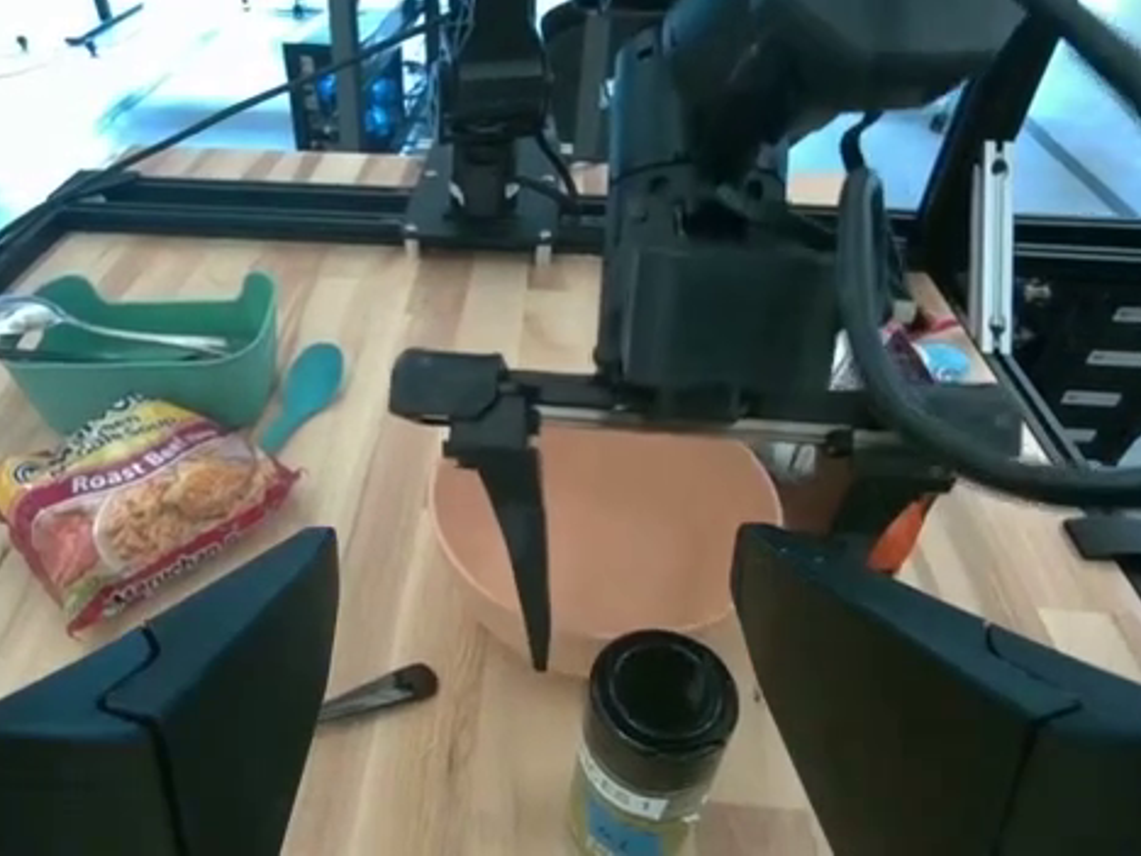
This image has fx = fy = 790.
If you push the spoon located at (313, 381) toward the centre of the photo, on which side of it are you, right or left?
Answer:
left
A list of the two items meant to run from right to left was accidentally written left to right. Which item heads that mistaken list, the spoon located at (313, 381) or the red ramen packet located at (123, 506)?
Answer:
the red ramen packet
